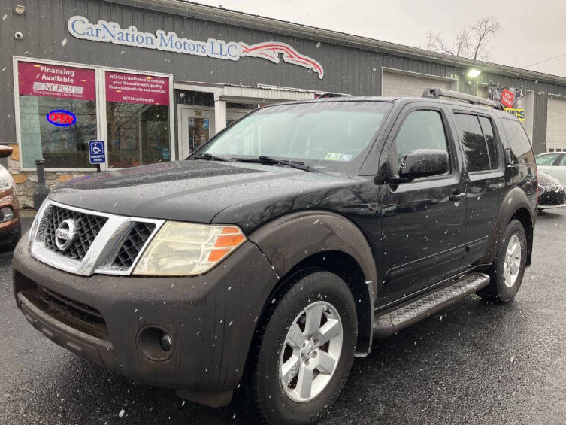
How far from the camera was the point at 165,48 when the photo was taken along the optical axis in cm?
1113

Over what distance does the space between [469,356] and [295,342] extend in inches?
63.8

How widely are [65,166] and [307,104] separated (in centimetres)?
843

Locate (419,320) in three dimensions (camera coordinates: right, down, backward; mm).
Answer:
(867, 685, -3026)

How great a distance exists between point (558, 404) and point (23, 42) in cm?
1072

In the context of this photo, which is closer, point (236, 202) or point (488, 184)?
point (236, 202)

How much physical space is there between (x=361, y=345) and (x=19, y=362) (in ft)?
7.03

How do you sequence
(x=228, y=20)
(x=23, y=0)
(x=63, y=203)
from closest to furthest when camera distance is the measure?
1. (x=63, y=203)
2. (x=23, y=0)
3. (x=228, y=20)

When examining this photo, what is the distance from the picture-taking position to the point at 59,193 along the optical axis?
8.31 feet

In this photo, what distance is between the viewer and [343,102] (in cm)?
339

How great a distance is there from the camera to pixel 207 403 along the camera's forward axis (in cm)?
201

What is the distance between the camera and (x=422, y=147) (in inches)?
127

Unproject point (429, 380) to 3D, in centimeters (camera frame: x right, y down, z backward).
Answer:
(90, 103, -291)

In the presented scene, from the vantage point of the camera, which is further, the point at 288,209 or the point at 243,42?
the point at 243,42

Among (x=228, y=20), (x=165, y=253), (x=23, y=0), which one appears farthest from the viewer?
(x=228, y=20)

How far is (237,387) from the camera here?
7.20ft

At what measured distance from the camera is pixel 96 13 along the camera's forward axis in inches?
402

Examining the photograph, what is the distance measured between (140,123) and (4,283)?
7053 millimetres

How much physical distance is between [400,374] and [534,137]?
22028mm

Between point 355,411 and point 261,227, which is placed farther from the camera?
point 355,411

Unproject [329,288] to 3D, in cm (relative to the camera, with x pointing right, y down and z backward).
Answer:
(23, 38, -235)

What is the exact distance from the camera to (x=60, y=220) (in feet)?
7.81

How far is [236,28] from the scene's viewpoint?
39.8 ft
